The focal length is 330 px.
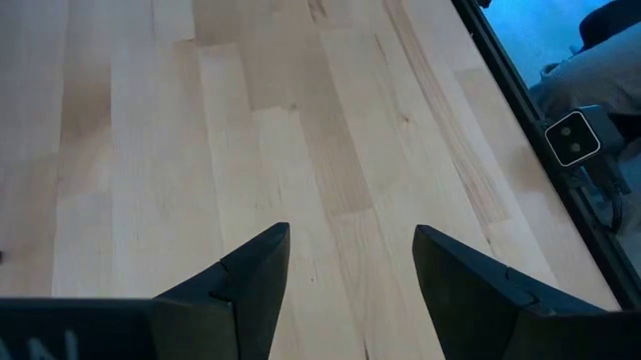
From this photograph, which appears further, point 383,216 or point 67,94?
point 67,94

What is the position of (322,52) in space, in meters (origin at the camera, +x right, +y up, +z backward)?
(-0.002, 0.152, -0.377)

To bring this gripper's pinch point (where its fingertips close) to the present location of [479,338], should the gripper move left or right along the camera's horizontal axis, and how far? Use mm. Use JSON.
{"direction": "right", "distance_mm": 23}

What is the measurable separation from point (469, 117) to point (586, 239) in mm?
166

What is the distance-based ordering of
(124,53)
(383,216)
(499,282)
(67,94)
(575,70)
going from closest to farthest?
(499,282) < (383,216) < (67,94) < (124,53) < (575,70)

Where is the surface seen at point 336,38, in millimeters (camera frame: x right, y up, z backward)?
(15, 173, -387)

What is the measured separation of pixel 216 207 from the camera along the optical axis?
0.983 feet

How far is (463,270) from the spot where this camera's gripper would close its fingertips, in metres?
0.04

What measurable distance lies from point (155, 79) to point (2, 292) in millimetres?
234

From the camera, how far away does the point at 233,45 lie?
373mm

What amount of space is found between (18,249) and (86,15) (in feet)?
0.90

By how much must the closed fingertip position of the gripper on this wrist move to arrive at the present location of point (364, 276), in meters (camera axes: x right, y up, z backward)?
(0.025, -0.063, -0.174)

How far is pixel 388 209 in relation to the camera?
309 mm

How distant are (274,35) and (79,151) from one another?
9.51 inches

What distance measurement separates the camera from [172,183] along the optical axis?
1.004ft

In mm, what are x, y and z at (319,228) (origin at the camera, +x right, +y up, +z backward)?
(-3, -42, -298)

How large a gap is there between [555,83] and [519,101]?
0.49 metres

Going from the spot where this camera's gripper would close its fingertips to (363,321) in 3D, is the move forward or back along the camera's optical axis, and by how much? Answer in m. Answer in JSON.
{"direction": "forward", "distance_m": 0.160}

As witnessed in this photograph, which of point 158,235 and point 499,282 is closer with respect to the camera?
point 499,282

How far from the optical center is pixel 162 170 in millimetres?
310

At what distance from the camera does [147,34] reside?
1.224ft

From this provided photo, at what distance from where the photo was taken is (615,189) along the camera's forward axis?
291 millimetres

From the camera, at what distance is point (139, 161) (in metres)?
0.31

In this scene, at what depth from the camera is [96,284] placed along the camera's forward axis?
26.9 centimetres

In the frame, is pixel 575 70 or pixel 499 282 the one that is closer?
pixel 499 282

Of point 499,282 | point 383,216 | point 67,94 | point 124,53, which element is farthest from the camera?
point 124,53

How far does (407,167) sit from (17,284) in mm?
357
